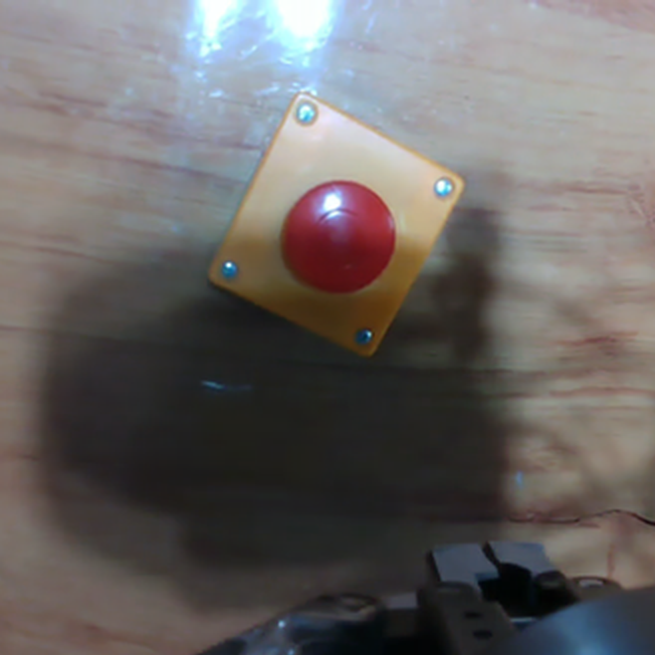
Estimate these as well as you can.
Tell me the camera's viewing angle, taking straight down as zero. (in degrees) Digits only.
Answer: 14
